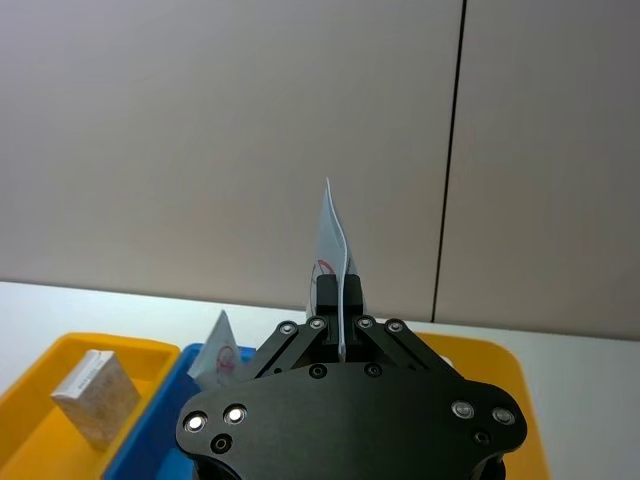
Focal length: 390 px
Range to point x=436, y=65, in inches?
Around 15.6 in.
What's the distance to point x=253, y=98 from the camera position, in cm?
About 45.6 cm.
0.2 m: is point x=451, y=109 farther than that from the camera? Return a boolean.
True
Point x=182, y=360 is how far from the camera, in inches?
Roughly 18.8 in.
